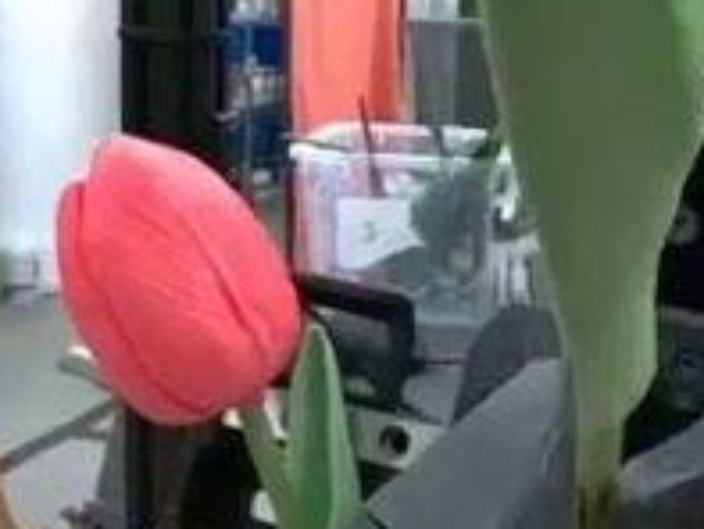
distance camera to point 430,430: 9.1 inches.
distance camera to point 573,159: 4.0 inches.
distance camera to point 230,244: 7.7 inches.
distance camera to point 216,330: 7.7 inches.
